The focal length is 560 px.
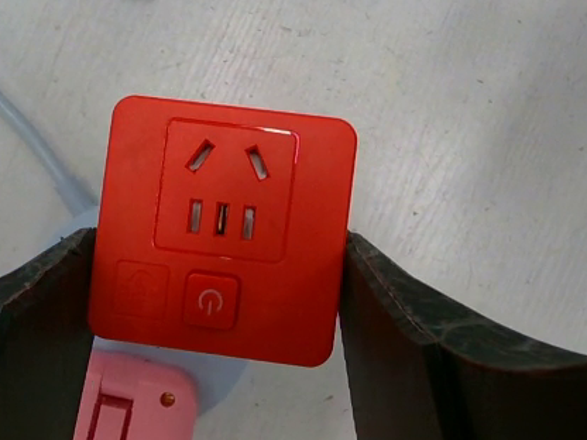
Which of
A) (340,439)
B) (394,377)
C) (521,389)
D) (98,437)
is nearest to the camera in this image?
(521,389)

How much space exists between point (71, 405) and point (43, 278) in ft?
0.11

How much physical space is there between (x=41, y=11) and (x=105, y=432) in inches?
7.48

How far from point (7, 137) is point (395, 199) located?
18.7 centimetres

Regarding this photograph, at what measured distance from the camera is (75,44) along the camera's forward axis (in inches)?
9.82

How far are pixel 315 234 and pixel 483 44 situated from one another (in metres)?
0.19

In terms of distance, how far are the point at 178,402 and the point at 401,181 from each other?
0.465 feet

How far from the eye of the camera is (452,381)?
70mm

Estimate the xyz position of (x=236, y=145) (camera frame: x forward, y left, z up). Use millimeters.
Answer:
(129, 14, 17)

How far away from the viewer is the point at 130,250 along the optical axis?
0.13 metres

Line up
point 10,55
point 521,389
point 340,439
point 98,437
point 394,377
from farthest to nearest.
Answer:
point 340,439 → point 10,55 → point 98,437 → point 394,377 → point 521,389

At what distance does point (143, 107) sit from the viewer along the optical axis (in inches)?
5.01

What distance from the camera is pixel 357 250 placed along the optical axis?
129 mm

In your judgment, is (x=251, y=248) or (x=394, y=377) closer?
(x=394, y=377)

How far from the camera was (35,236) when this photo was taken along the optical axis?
0.25 m

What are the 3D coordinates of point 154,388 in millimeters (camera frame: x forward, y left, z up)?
(217, 55, -66)

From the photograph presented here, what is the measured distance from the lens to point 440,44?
0.880 feet

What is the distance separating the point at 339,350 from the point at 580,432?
22.5 cm

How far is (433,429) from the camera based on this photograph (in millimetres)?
76

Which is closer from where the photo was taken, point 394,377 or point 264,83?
point 394,377

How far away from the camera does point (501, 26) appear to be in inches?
10.66

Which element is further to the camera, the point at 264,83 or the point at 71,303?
the point at 264,83

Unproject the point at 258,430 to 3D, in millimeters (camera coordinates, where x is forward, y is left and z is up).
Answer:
(269, 17, -100)
